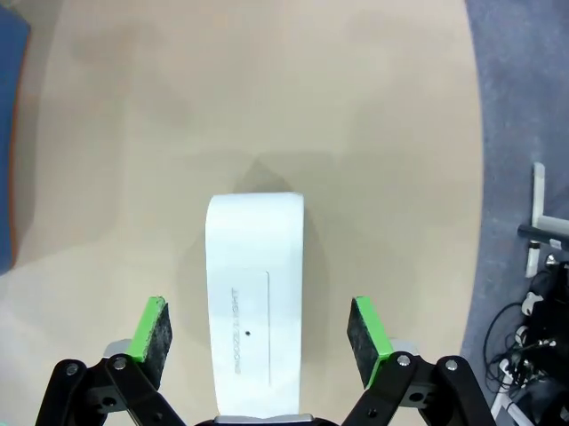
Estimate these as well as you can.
How much distance separates the camera from point x=507, y=28, in centimetres? Tell me briefly. Answer: From where the picture was taken, point x=507, y=28 is about 94.4 cm away.
How far are point x=380, y=144 and point x=270, y=122 from each other, in centimetres? Tell me briefly. Answer: A straight line from point x=380, y=144 to point x=270, y=122 would be 7.6 cm long.
Is point x=404, y=240 more in the foreground than point x=44, y=414? Answer: No
I'm wondering how far point x=44, y=414 is from point x=474, y=193. (in centimetres) Tell me briefly. Answer: The straight-line distance between point x=474, y=193 and point x=44, y=414 is 27.5 cm.
